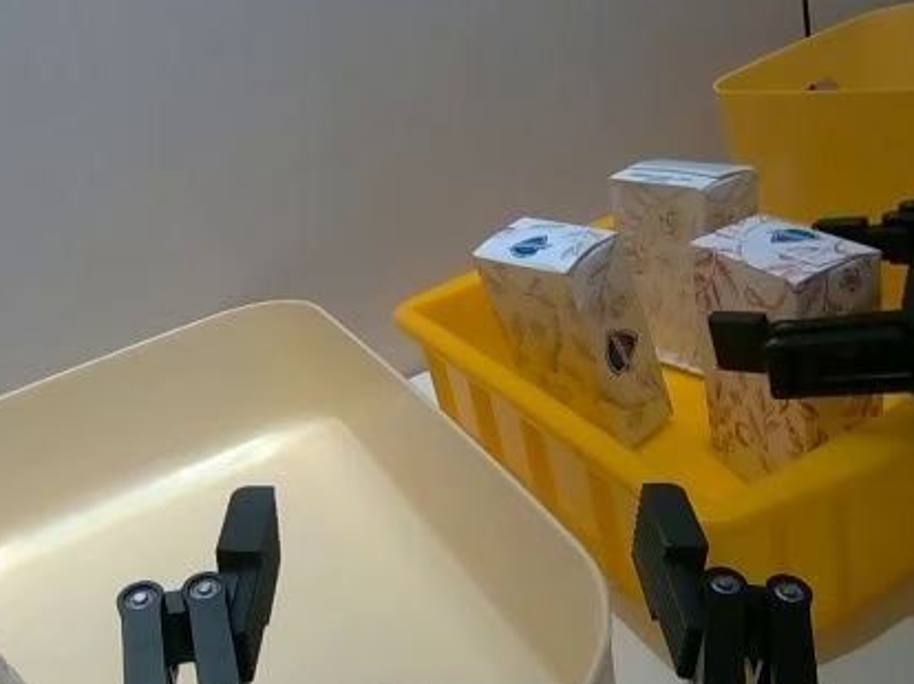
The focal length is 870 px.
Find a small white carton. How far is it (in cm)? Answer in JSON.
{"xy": [559, 285], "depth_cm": 34.8}
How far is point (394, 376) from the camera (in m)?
0.347
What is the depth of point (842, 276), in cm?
28.3
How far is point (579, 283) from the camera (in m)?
0.346
